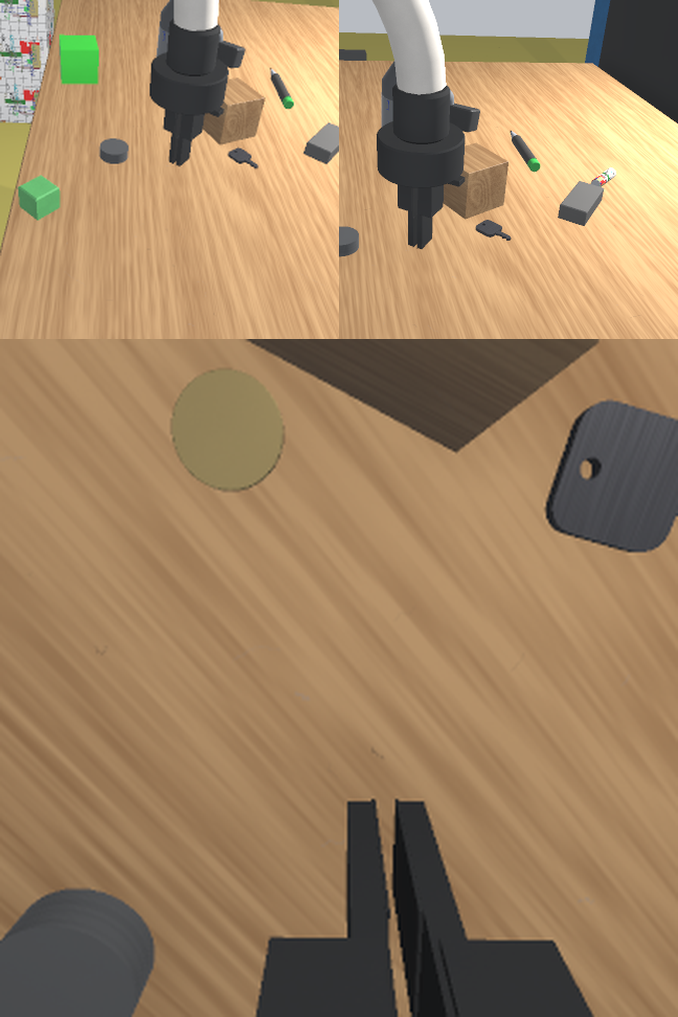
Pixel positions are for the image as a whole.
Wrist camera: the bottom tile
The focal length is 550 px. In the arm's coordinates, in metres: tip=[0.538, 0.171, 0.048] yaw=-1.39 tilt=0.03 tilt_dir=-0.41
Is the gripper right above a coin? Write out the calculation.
Coin: pixel (228, 431)
Going straight down, the gripper lands at: (379, 820)
Error right in the picture: about -0.031 m
Error up in the picture: about 0.083 m
Picture right, in the arm's axes = (cos(yaw), sin(yaw)) = (cos(-1.39), sin(-1.39)) = (0.180, -0.984)
Picture up, in the arm's axes = (-sin(yaw), cos(yaw)) = (0.984, 0.180)
Move = error right * picture right + error up * picture up = -0.031 * (0.180, -0.984) + 0.083 * (0.984, 0.180) = (0.076, 0.045) m
New position = tip + move = (0.538, 0.171) + (0.076, 0.045) = (0.614, 0.216) m
Distance to move = sqrt(0.076^2 + 0.045^2) = 0.088 m
Lined up (within 0.02 m)? 0.088 >= 0.02, so no
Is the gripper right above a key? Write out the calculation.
Key: pixel (637, 481)
Going straight down, the gripper lands at: (379, 820)
Error right in the picture: about 0.048 m
Error up in the picture: about 0.075 m
Picture right, in the arm's axes = (cos(yaw), sin(yaw)) = (cos(-1.39), sin(-1.39)) = (0.180, -0.984)
Picture up, in the arm's axes = (-sin(yaw), cos(yaw)) = (0.984, 0.180)
Move = error right * picture right + error up * picture up = 0.048 * (0.180, -0.984) + 0.075 * (0.984, 0.180) = (0.082, -0.034) m
New position = tip + move = (0.538, 0.171) + (0.082, -0.034) = (0.620, 0.137) m
Distance to move = sqrt(0.082^2 + (-0.034)^2) = 0.089 m
Lined up (within 0.02 m)? 0.089 >= 0.02, so no
